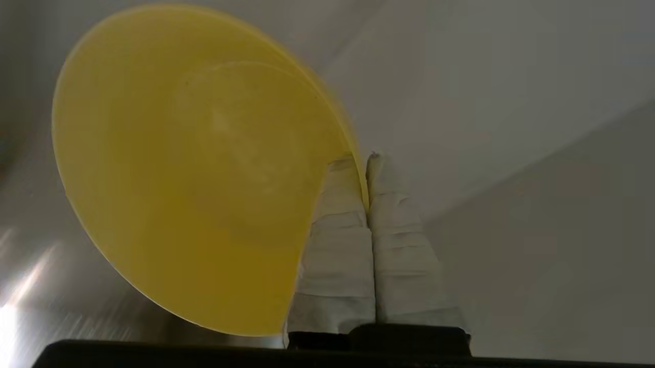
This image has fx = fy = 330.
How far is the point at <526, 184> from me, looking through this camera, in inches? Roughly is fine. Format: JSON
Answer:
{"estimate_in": 13}
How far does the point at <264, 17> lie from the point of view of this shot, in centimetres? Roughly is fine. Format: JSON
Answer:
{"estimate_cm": 29}
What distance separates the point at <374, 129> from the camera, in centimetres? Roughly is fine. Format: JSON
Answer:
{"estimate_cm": 32}
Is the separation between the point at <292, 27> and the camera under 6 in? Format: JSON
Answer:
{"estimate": false}
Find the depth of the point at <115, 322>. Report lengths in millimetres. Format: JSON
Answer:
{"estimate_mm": 450}
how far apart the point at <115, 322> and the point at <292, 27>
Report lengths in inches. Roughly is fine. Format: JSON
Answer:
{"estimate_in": 18}
